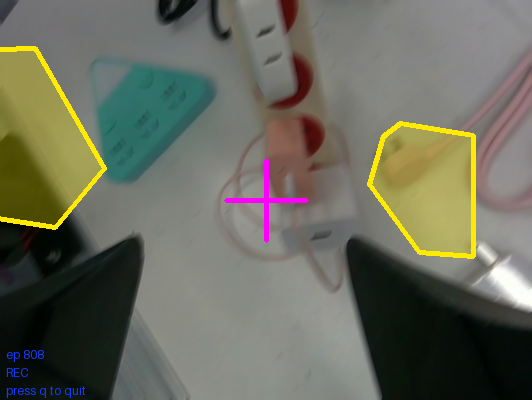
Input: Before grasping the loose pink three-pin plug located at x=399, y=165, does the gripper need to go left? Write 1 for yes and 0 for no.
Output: 0
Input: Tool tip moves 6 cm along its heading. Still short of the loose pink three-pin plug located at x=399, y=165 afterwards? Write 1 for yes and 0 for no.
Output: 1
